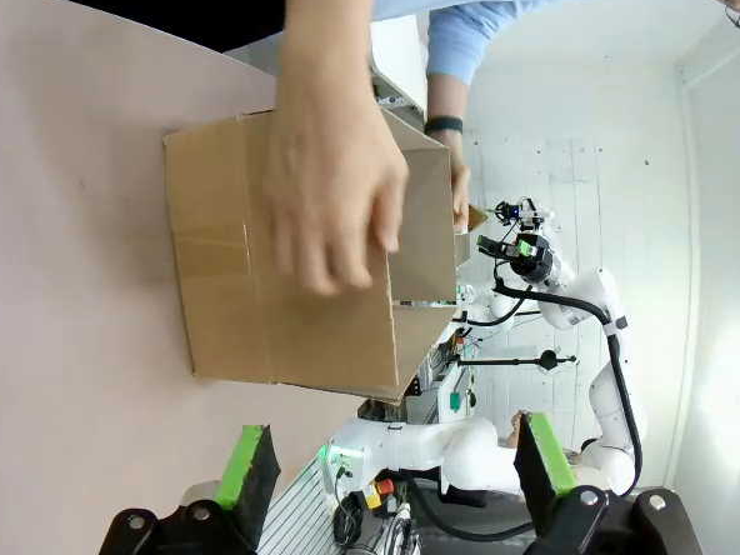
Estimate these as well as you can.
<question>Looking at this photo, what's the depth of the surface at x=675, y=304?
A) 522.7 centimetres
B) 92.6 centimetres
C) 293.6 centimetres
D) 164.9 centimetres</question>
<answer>C)</answer>
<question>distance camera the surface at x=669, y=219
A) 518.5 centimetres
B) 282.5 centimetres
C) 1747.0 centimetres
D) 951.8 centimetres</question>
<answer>B)</answer>
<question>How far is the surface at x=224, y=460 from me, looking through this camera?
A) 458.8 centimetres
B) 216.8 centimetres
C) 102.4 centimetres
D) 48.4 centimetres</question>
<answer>D)</answer>
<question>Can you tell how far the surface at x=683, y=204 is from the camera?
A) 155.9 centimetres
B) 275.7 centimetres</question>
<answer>B)</answer>
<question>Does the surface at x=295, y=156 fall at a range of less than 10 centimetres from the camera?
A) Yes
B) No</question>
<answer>B)</answer>
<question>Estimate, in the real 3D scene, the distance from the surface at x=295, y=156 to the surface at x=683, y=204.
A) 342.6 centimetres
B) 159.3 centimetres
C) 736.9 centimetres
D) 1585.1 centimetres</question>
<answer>A)</answer>
